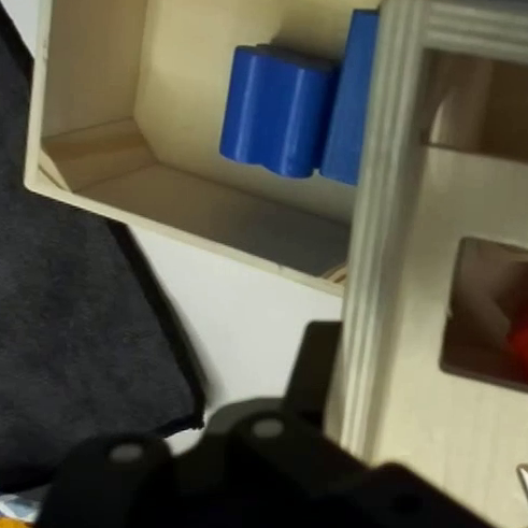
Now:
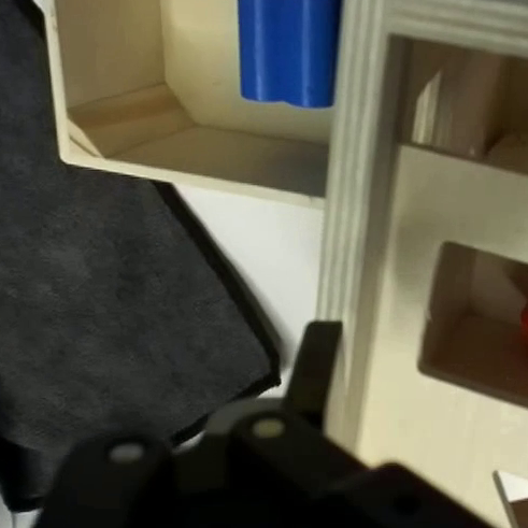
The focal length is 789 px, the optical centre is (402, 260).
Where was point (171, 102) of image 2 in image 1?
[136, 138]
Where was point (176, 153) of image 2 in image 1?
[143, 195]
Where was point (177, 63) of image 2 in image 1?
[149, 101]
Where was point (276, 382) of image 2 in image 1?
[197, 423]
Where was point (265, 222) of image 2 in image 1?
[211, 266]
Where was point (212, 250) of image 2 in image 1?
[151, 284]
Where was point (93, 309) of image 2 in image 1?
[11, 323]
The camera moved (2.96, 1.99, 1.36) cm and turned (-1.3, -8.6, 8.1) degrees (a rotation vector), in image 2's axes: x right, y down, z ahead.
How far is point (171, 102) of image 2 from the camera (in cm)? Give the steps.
In image 1: (136, 138)
Lens distortion: small
With the camera's turn undone = (136, 138) rotated by (1.3, 8.6, -8.1) degrees = (246, 154)
Shift in x = 246 - 171 = 75 px
Pixels from centre = 246 - 402 = -156 px
Depth = (focal length * move right - pixels from centre * move ahead) / shift = (789 * 2.96 - (-156) * 1.36) / 75 = (2335.44 - (-212.16)) / 75 = 2547.6 / 75 = 34.0 cm
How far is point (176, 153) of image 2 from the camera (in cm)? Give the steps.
In image 1: (143, 195)
Lens distortion: small
With the camera's turn undone = (143, 195) rotated by (1.3, 8.6, -8.1) degrees = (261, 207)
Shift in x = 261 - 176 = 85 px
Pixels from centre = 261 - 402 = -141 px
Depth = (focal length * move right - pixels from centre * move ahead) / shift = (789 * 2.96 - (-141) * 1.36) / 85 = (2335.44 - (-191.76)) / 85 = 2527.2 / 85 = 29.7 cm
